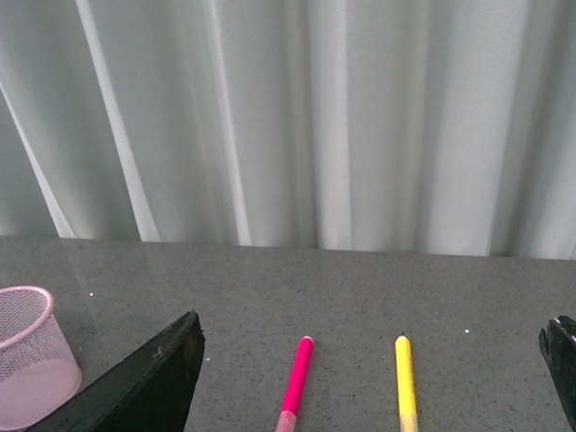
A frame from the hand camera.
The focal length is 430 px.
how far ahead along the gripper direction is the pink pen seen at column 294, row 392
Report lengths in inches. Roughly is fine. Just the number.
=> 8
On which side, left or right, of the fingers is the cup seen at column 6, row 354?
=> left
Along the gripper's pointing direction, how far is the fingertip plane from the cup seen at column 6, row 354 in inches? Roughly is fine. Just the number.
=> 7
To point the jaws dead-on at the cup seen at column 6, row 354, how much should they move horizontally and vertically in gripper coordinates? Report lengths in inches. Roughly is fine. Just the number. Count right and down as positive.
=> -11, 8
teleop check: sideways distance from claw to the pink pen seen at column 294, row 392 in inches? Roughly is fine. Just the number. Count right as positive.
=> -2
